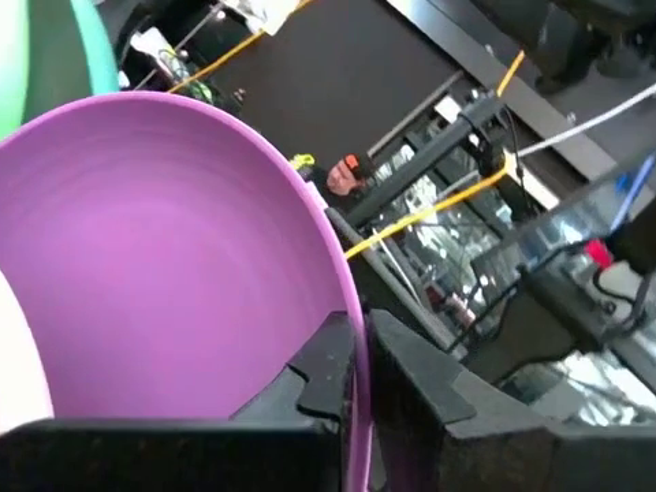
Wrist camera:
Question: Which of the spot at pixel x=30, y=304 and the spot at pixel x=122, y=22 is the camera farther from?
Answer: the spot at pixel x=122, y=22

Question: In this picture, how far from the camera is the spot at pixel x=422, y=409, in metres?
Answer: 0.063 meters

Question: How far does the spot at pixel x=302, y=283 lie from the point of view of this shot, in metres?
Answer: 0.129 meters

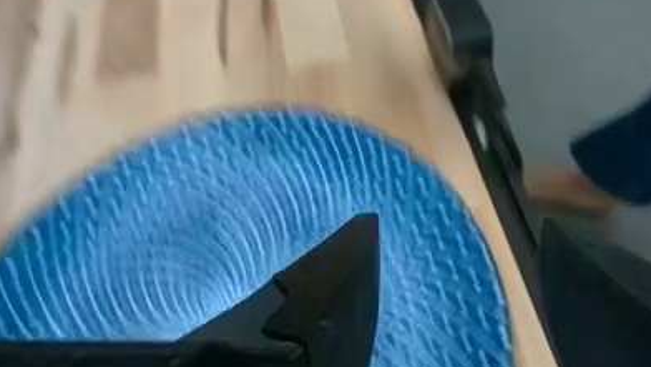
Question: Which of the spot at pixel x=449, y=75 and the spot at pixel x=4, y=173 is the camera farther from?
Answer: the spot at pixel x=4, y=173

Question: In this picture, how far from the camera is the spot at pixel x=517, y=321, in metres?
Answer: 0.252 meters

Question: How far does the spot at pixel x=251, y=203 lie from the point of view of this shot, in metres?
Answer: 0.276 meters

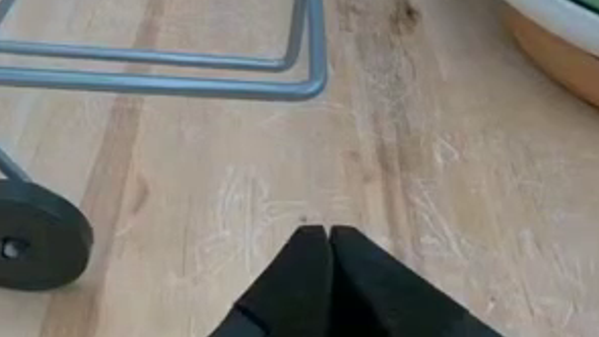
Question: Which of the spot at pixel x=541, y=31 and the spot at pixel x=484, y=210 is the camera farther from?
Answer: the spot at pixel x=541, y=31

Question: In this picture, how far from the camera is the spot at pixel x=597, y=57, in metres?
Answer: 0.261 meters

Question: How far does the spot at pixel x=468, y=279 lie from the point of view of this shot, in metres?
Answer: 0.211 meters

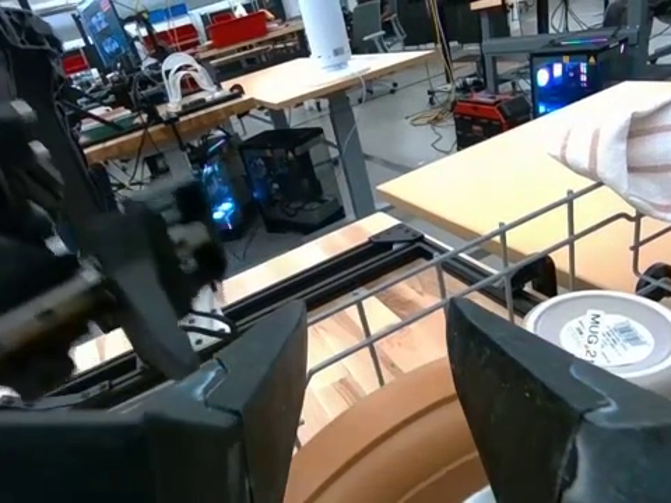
Question: Which of the spot at pixel x=7, y=250 and the spot at pixel x=575, y=88 is the camera farther from?
Answer: the spot at pixel x=575, y=88

Question: In this picture, how far from the camera is the spot at pixel x=647, y=111, in metres?
Answer: 0.350 meters

Question: How far does the spot at pixel x=284, y=137 lie from the point of view of this shot, in metres?
Answer: 2.493 meters

